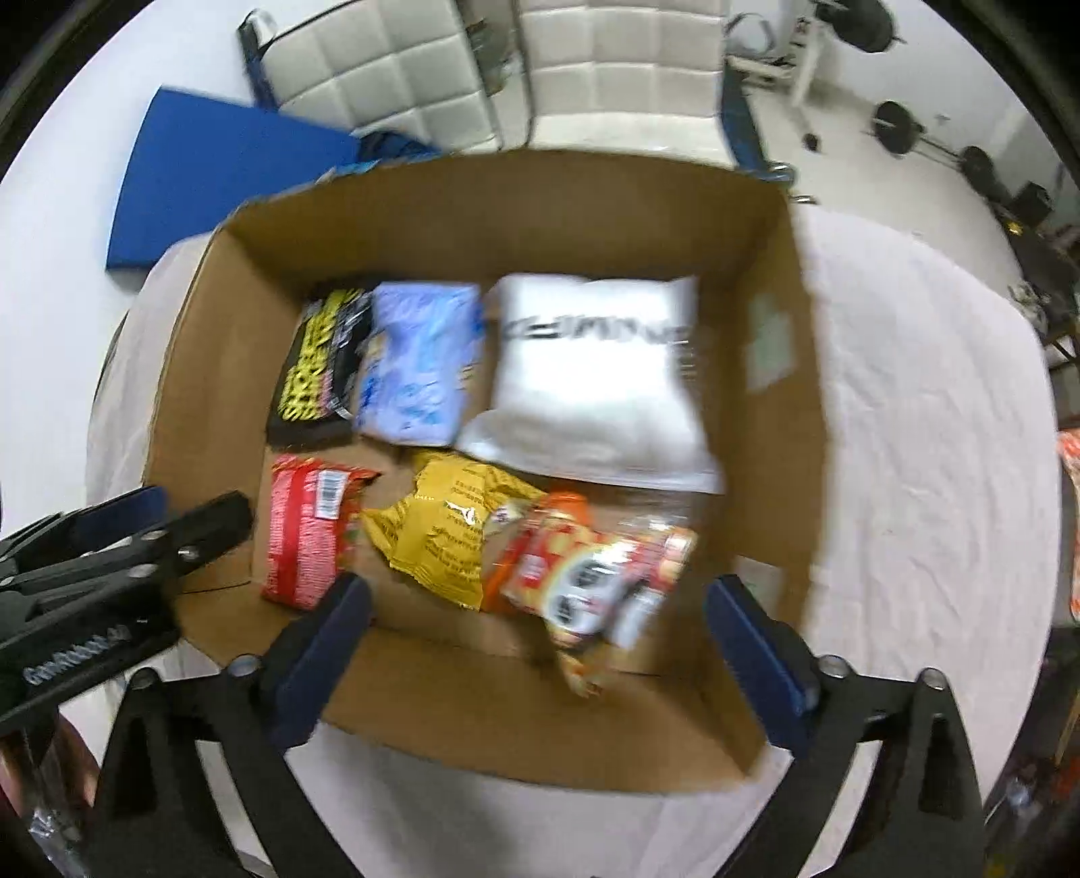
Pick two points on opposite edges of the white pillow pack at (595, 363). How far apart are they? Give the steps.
Physical span: about 9.8 cm
Edges: (588, 481), (601, 280)
Span in pixels = sqrt((601 - 588)^2 + (481 - 280)^2) = 201 px
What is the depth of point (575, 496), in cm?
21.2
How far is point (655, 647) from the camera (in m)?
0.212
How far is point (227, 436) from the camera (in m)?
0.229
